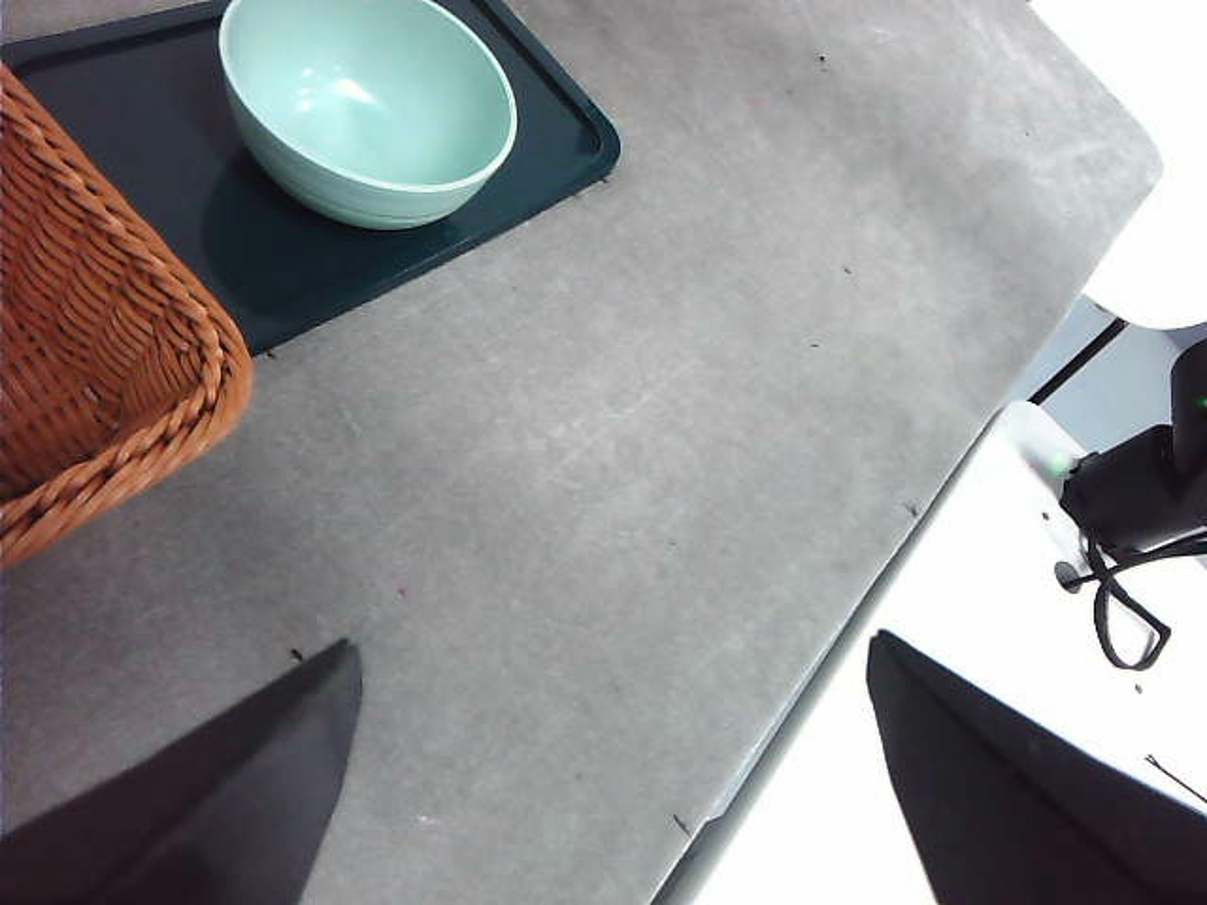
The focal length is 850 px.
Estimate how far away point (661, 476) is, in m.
0.405
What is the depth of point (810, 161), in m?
0.568
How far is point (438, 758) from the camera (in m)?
0.309
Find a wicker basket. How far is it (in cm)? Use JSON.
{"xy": [123, 359], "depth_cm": 29.1}
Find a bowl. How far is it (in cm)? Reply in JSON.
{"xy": [374, 104], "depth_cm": 41.7}
